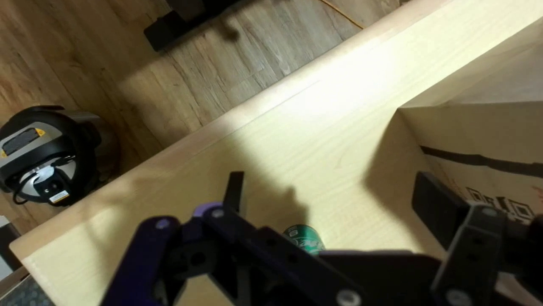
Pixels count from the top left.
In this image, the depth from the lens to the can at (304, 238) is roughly 0.357 m.
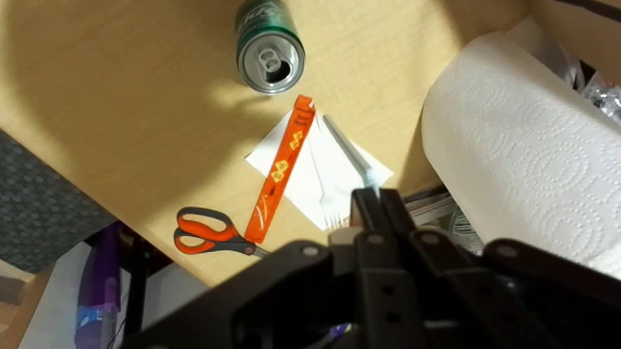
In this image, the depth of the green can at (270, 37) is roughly 0.365 m.
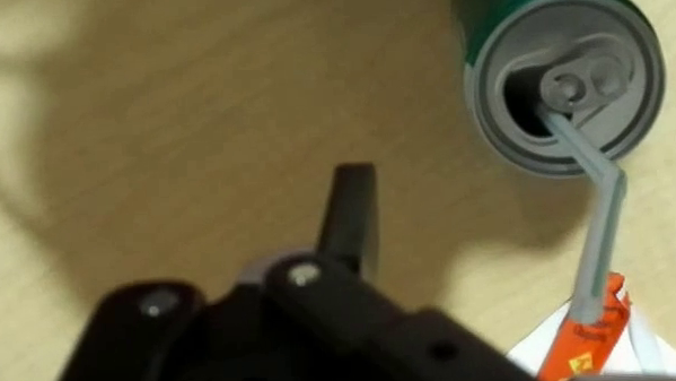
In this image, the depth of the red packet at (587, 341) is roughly 0.372 m.
